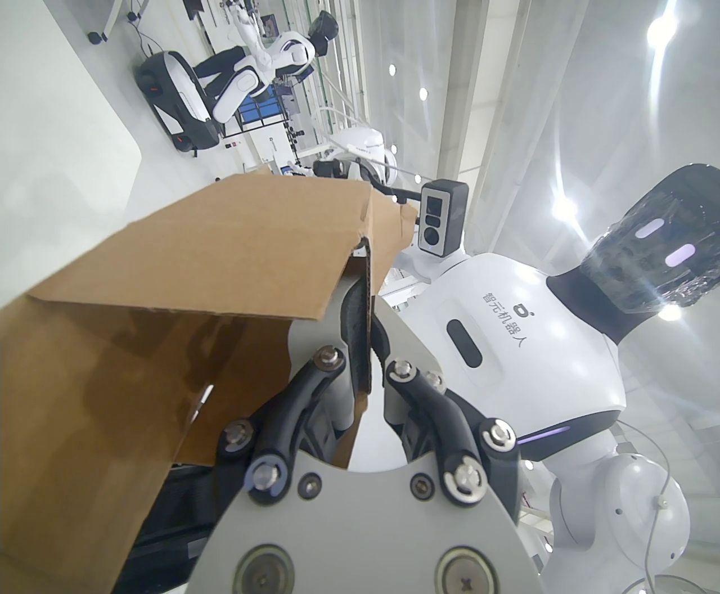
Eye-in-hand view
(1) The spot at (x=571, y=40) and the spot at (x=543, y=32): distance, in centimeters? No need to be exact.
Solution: Approximately 42 centimeters.
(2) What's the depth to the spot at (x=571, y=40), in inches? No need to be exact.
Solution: Approximately 114 inches.
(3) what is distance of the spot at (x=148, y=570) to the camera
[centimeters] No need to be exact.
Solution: Approximately 48 centimeters.
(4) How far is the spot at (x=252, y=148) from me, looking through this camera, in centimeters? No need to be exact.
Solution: Approximately 402 centimeters.
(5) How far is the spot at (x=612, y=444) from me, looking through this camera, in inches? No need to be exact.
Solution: Approximately 12 inches.
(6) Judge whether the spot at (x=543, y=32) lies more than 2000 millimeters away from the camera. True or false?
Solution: True.
